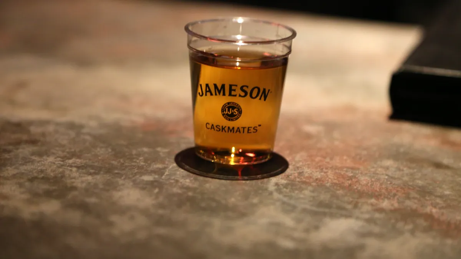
Input: Say how far the black coaster at [229, 170] is from the cup rim at [242, 21].
A: 7.1 cm
B: 1.8 cm
C: 3.5 cm
Output: A
Input: Tell me if the black coaster at [229, 170] is beyond 20 cm from the camera.
A: No
B: Yes
Output: B
Input: What distance separates the cup rim from the camera?
A: 37.7 cm
B: 53.7 cm
Output: A
Input: How far is it from point [256, 119] over to point [138, 173]?
A: 12.5 cm
B: 5.9 cm
C: 2.8 cm
D: 26.8 cm
Output: B
Input: Can you tell how far point [256, 119] is from the camera?
A: 35.8 cm
B: 19.8 cm
Output: A
